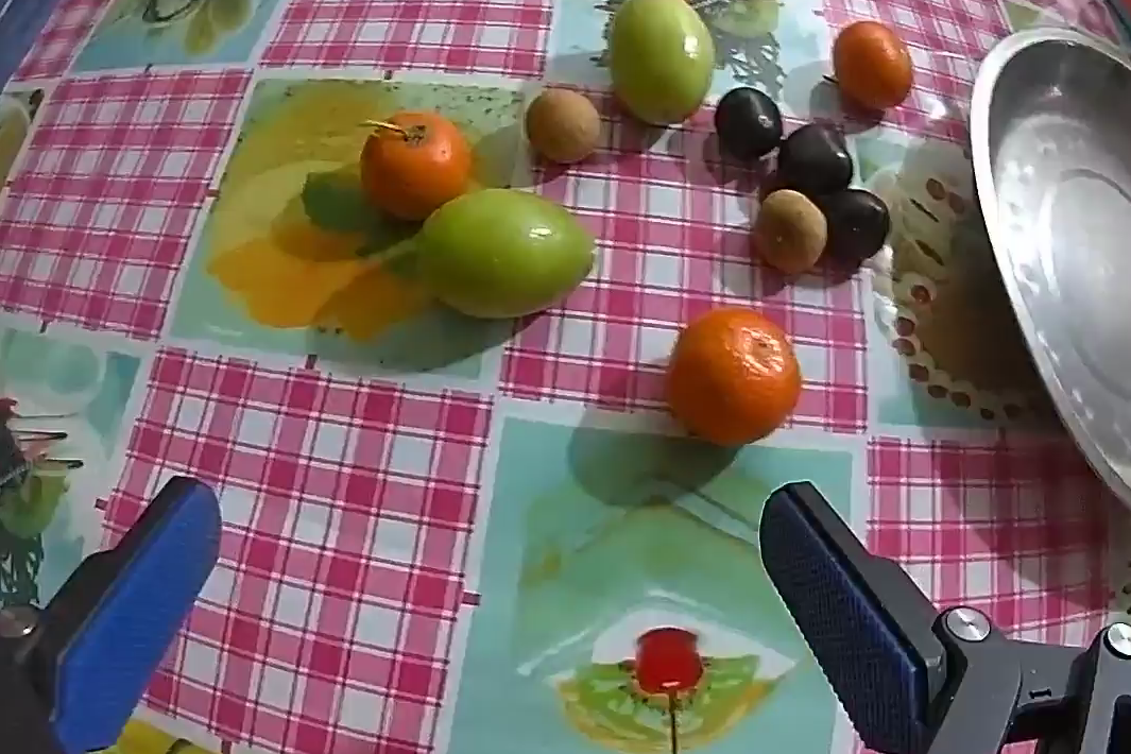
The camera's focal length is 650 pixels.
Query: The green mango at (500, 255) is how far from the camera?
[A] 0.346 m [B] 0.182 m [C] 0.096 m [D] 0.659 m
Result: B
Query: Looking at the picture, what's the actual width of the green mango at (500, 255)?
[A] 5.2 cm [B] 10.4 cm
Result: A
